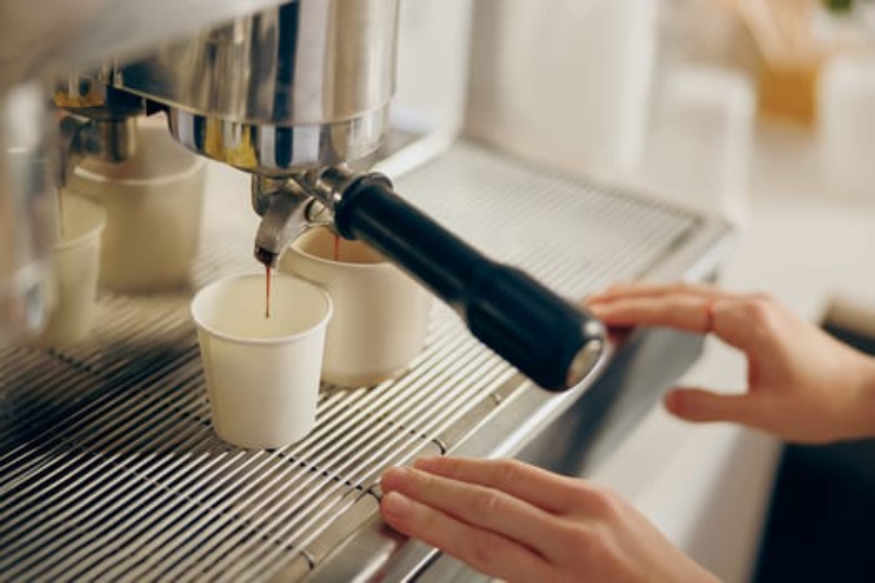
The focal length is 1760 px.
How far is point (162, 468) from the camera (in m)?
0.785
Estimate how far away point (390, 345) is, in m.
0.848
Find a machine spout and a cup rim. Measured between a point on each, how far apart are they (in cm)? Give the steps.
Machine spout: pixel (279, 215), depth ≈ 76.5 cm
Cup rim: pixel (262, 340), depth ≈ 77.0 cm
Gap in the image plane ≈ 5.5 cm
Depth gap = 77.0 − 76.5 = 0.5 cm
Straight-line distance = √(gap in the image plane² + depth gap²) = √(5.5² + 0.5²) = 5.5 cm
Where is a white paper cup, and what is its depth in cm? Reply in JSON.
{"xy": [262, 357], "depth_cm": 77.4}
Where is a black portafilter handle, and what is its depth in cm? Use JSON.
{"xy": [477, 285], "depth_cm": 69.0}
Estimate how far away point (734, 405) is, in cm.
96.2
